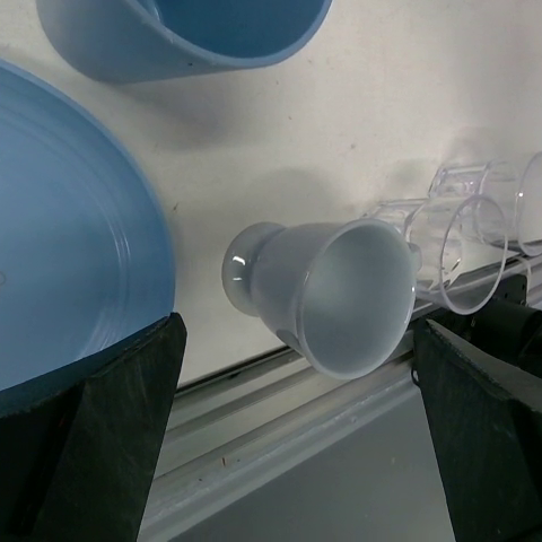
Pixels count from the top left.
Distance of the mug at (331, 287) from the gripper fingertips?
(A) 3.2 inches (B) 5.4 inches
(B)
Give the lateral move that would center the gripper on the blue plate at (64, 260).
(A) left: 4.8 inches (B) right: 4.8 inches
(A)
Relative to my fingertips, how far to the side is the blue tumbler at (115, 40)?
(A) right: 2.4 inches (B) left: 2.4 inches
(B)
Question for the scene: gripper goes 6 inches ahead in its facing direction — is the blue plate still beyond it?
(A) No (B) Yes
(A)
